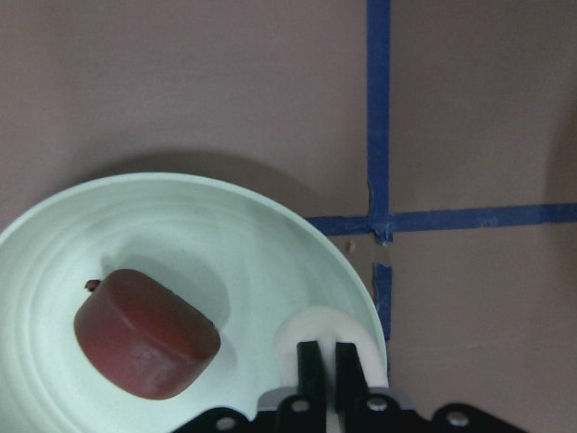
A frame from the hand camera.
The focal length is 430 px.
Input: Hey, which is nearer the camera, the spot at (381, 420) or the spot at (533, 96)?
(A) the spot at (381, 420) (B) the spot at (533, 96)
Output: A
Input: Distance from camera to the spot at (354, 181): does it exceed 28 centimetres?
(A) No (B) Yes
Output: A
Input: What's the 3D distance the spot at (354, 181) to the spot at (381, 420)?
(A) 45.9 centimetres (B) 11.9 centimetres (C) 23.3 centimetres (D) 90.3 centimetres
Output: B
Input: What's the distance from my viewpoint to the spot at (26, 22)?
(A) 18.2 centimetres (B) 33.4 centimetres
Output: A
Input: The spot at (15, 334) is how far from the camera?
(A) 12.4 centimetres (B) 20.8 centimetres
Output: B
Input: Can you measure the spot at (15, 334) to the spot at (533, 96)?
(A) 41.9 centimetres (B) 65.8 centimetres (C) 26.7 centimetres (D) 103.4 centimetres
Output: C
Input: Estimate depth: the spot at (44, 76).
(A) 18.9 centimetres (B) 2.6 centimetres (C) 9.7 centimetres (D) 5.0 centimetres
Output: A
